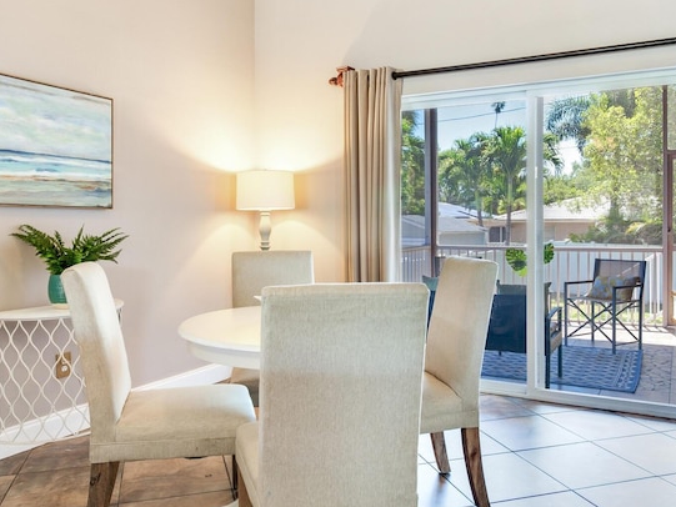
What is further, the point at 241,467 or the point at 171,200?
the point at 171,200

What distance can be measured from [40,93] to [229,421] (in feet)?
6.53

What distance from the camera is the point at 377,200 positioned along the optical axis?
3.81 meters

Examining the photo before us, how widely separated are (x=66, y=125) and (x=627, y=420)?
3.48 metres

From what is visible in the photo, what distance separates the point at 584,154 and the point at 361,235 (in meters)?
1.50

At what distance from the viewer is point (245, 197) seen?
156 inches

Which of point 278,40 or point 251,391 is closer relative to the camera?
point 251,391

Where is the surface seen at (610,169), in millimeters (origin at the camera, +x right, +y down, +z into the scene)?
(1627, -504, 3326)

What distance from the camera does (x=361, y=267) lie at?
152 inches

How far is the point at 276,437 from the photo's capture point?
1425 millimetres

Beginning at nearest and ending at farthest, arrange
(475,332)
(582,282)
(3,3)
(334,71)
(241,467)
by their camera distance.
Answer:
1. (241,467)
2. (475,332)
3. (3,3)
4. (582,282)
5. (334,71)

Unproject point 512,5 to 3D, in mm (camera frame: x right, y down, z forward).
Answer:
(1089, -1545, 3457)

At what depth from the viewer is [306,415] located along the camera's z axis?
142 centimetres

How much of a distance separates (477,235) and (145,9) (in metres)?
2.56

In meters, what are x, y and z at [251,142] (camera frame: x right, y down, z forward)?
(-0.68, -0.87, 4.46)

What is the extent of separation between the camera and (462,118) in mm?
3805

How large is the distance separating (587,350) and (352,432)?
257 centimetres

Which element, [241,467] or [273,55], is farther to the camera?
[273,55]

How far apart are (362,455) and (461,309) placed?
101 cm

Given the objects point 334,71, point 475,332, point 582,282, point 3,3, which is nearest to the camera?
point 475,332

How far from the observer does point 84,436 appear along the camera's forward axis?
311 cm

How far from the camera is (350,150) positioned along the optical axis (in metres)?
3.88

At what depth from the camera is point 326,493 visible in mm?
1468
